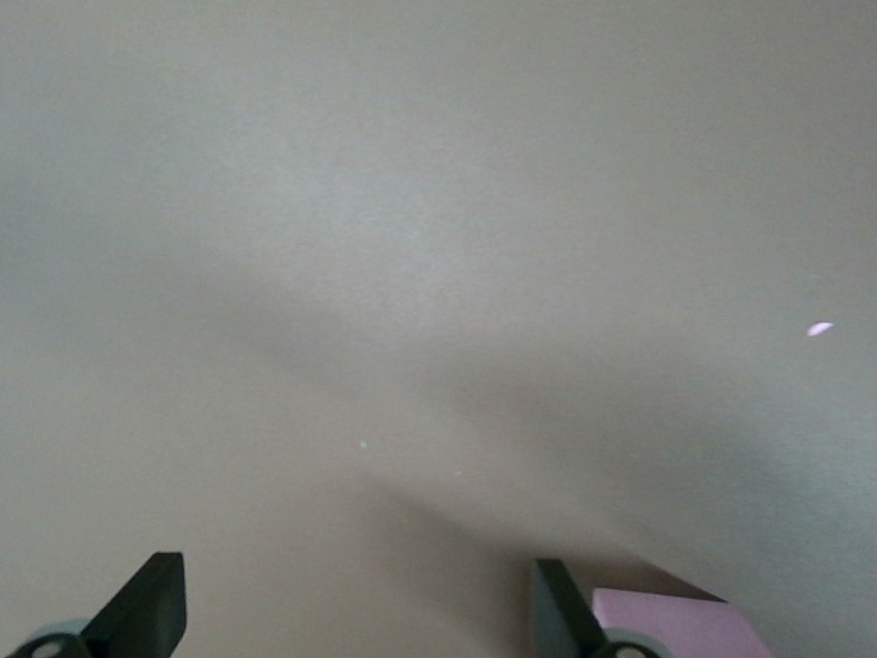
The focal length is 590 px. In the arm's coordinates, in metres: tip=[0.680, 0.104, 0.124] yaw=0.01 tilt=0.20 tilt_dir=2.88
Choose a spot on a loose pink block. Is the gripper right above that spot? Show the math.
Loose pink block: at (673, 622)
Going straight down, the gripper lands at: (425, 483)
Error right in the picture ≈ 0.108 m
Error up in the picture ≈ -0.051 m
Picture right, in the arm's axes = (cos(yaw), sin(yaw)) = (cos(0.01), sin(0.01)) = (1.000, 0.010)
Picture up, in the arm's axes = (-sin(yaw), cos(yaw)) = (-0.010, 1.000)
Move = error right × picture right + error up × picture up = 0.108 × (1.000, 0.010) + (-0.051) × (-0.010, 1.000) = (0.109, -0.050) m
Target = tip + move = (0.680, 0.104) + (0.109, -0.050) = (0.789, 0.054) m
Distance to move = √(0.109² + (-0.050)²) = 0.120 m
Lined up (within 0.02 m)? 0.120 ≥ 0.02, so no
